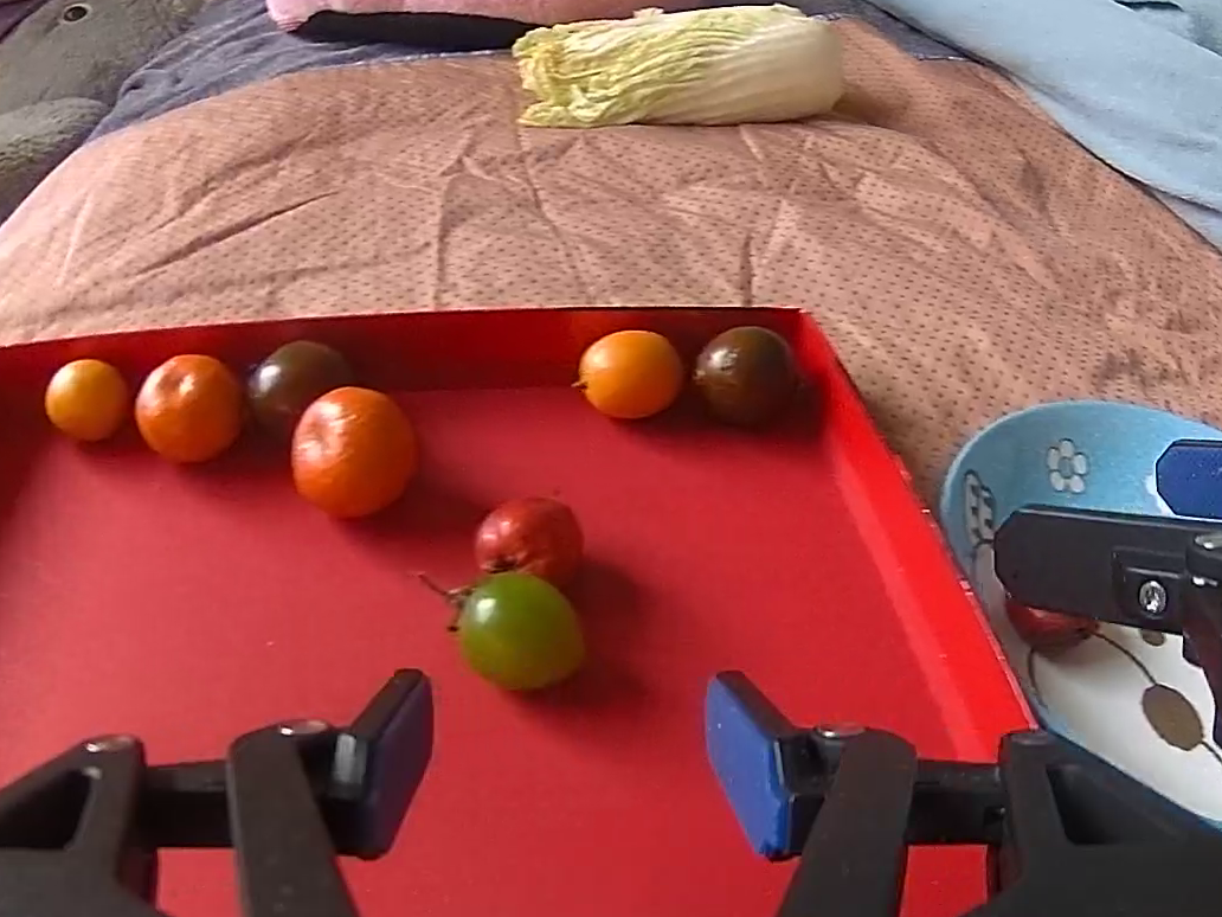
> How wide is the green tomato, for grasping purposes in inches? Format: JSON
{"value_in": 1.2}
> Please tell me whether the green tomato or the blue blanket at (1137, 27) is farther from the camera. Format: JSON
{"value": "blue blanket"}
